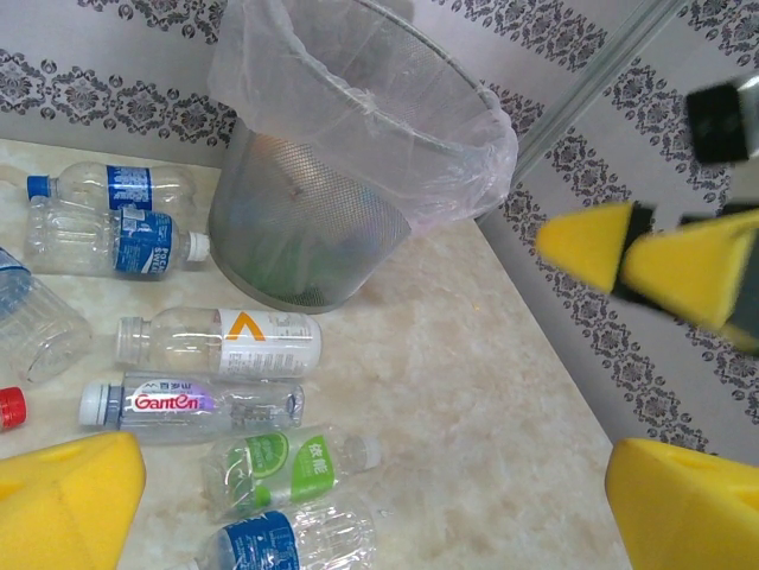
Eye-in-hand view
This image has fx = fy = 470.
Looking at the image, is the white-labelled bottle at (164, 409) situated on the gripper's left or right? Left.
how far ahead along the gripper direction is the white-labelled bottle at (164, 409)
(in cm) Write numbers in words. Twenty-two centimetres.
